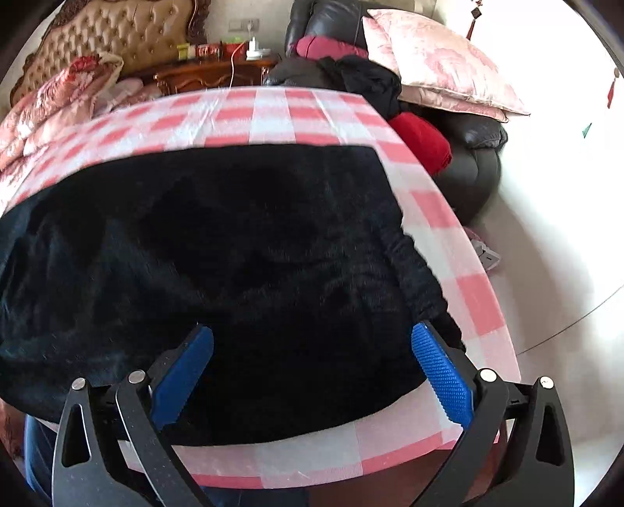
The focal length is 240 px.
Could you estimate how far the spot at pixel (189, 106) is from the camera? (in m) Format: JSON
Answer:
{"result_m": 0.336}
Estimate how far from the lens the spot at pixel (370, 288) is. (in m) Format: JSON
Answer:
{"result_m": 0.133}
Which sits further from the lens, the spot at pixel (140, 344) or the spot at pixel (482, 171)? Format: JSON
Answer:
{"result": "spot at pixel (482, 171)"}
